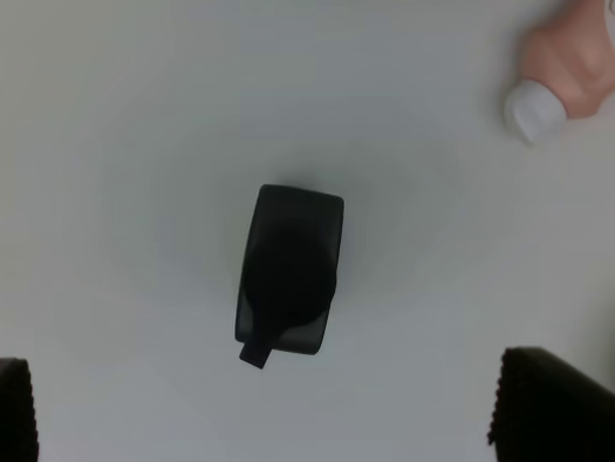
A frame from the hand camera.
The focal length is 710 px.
What is the depth gap between the gripper fingertips and the bottle seen at [566, 85], along the approach direction only? About 23.4 centimeters.
How far should you strafe to line up with the bottle seen at [566, 85]? Right: 15.1 centimeters.
